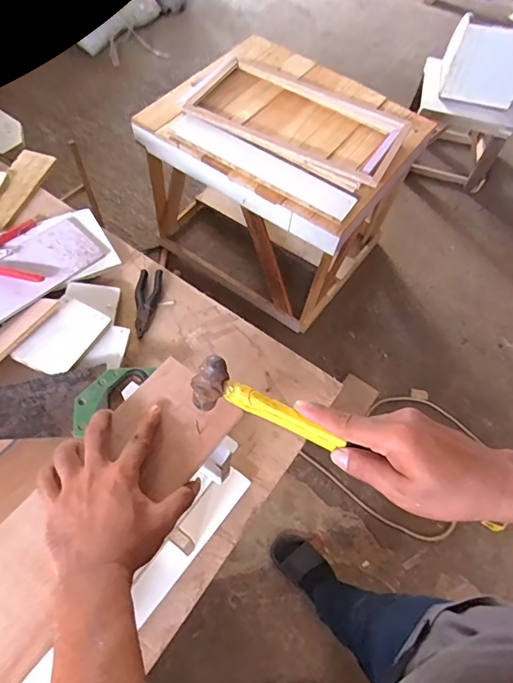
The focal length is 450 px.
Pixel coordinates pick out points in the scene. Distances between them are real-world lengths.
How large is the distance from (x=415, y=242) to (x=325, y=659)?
167.2 centimetres

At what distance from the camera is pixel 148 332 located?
853mm

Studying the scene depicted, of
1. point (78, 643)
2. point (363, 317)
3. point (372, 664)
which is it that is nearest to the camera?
point (78, 643)

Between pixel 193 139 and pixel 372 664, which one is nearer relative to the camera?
pixel 372 664

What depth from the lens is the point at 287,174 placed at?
1.317 meters

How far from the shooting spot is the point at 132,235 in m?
1.924

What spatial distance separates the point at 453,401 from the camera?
1.657 metres

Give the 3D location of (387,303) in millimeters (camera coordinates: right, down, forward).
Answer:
(540, -156, 1853)

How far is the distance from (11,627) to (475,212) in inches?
96.83

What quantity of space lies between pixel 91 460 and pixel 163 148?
48.30 inches

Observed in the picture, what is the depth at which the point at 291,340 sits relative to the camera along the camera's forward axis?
1.830m

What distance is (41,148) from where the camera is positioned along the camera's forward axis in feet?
7.574

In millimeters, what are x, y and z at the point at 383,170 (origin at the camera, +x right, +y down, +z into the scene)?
(366, -493, 1296)

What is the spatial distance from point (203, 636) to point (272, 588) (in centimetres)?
23.3

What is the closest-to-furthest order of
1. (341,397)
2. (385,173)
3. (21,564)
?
(21,564) → (385,173) → (341,397)

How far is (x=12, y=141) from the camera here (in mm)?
1100

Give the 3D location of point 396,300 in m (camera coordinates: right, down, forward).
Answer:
(0.584, -0.169, 1.870)

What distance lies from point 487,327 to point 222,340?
4.696 feet

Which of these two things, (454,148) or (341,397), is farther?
(454,148)

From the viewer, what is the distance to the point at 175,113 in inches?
54.29

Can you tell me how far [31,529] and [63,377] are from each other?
34.2cm

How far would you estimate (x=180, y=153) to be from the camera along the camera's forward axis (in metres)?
1.366

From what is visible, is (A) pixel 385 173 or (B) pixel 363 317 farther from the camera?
(B) pixel 363 317
